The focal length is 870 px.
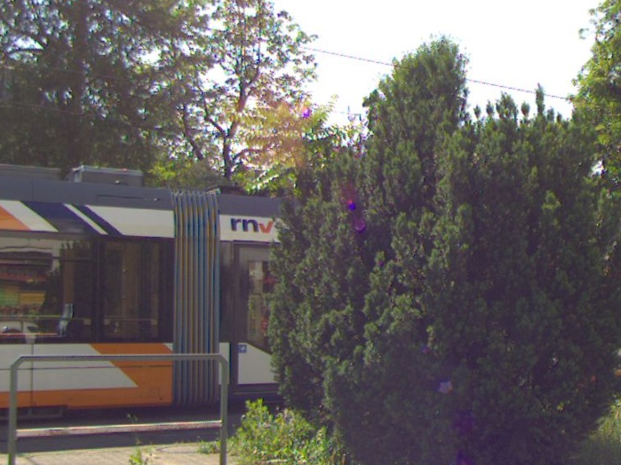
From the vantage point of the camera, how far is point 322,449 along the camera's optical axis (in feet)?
24.1

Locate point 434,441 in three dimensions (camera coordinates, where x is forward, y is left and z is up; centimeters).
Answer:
(598, -87, -141)

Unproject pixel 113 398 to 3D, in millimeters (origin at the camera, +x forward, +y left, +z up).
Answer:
(12471, 2736, -2249)

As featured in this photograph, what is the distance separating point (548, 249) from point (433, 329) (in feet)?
3.69

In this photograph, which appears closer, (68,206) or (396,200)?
(396,200)

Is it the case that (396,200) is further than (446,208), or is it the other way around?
(396,200)

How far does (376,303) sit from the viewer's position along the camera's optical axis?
580 cm

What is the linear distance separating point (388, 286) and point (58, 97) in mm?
19709

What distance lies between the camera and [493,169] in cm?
580

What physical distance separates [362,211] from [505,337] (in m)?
1.37

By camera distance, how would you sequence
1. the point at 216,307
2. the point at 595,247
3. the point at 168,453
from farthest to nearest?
the point at 216,307
the point at 168,453
the point at 595,247

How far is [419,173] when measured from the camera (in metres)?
6.99

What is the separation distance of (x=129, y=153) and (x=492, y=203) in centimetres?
1873

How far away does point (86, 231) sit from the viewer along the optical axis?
12.5 meters

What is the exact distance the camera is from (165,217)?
12983 millimetres

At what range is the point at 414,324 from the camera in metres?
6.13

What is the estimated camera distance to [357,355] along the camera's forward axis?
5.97m

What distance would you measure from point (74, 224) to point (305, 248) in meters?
6.46

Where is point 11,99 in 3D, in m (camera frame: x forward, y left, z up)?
(20.58, 6.58, 2.81)

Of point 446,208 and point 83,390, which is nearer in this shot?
point 446,208

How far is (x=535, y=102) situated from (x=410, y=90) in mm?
1024

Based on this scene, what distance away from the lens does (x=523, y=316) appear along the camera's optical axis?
5512 millimetres

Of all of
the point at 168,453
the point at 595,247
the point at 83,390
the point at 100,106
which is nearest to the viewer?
the point at 595,247
